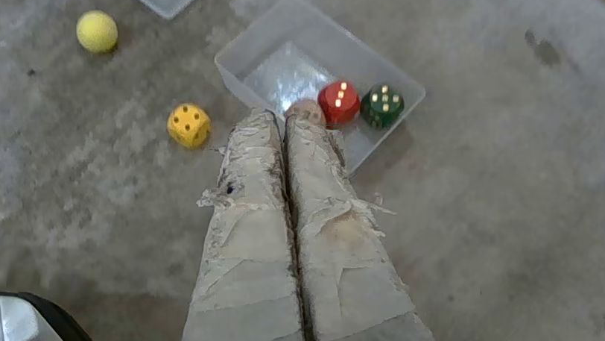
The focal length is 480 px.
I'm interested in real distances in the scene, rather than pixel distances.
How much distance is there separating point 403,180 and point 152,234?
0.380m

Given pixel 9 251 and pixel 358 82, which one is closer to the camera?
pixel 9 251

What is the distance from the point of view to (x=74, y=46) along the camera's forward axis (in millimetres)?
779

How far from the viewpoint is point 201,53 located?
2.594 feet

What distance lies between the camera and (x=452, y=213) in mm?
728

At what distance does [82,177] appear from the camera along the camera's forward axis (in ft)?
2.296

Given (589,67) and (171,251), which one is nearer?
(171,251)

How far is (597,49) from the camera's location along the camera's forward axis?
2.790ft

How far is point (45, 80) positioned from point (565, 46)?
34.32 inches

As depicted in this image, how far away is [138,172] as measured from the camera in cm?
71.0

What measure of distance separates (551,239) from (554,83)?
0.850 ft

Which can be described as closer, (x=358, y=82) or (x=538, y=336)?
(x=538, y=336)

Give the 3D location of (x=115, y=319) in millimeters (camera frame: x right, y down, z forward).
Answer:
(-258, 205, 636)

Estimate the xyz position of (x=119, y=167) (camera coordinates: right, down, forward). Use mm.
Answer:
(-283, -5, 710)

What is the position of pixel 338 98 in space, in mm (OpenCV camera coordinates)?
(50, -107, 717)

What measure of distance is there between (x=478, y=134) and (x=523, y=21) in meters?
0.239

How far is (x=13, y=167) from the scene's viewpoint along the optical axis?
0.696 meters

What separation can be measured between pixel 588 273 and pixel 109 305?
26.17 inches

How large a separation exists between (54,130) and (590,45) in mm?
893

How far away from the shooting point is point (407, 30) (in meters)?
0.836

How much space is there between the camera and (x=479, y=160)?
0.760 m
